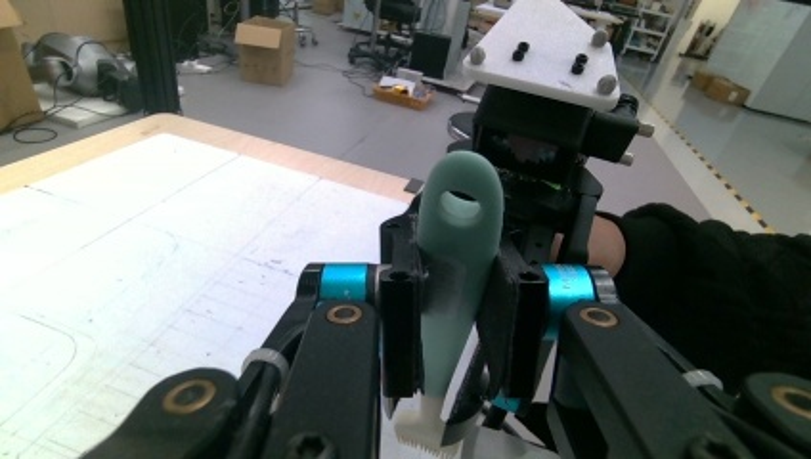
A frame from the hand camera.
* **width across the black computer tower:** 11in.
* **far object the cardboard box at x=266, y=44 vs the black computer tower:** The black computer tower.
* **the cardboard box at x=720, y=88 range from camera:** 166in.
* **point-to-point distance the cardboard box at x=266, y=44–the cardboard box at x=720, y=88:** 174in.
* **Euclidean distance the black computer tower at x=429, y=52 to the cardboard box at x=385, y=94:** 28in.
